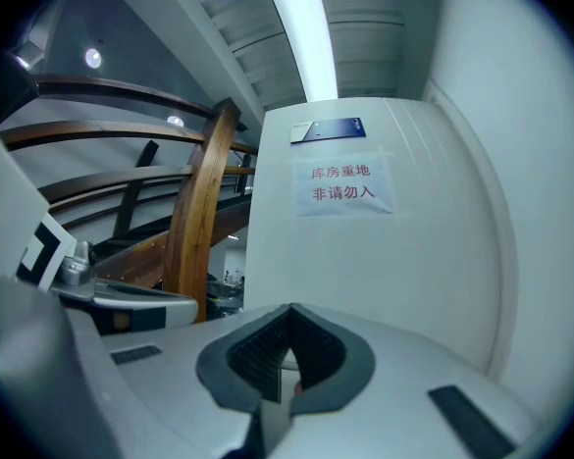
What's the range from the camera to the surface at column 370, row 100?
18.5in

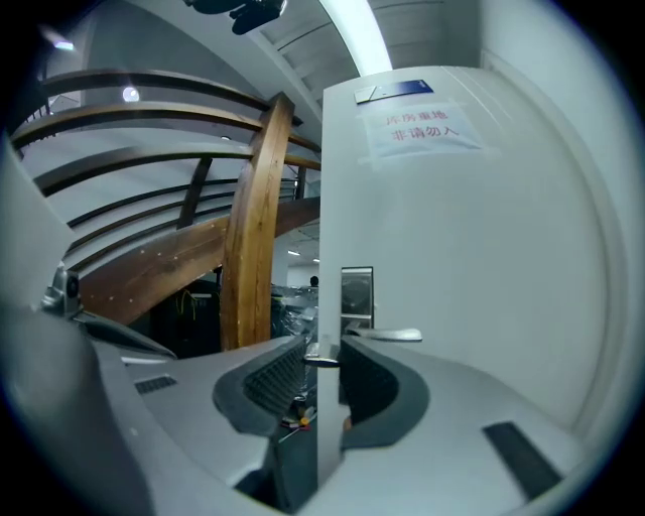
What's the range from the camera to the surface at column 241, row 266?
19.1in

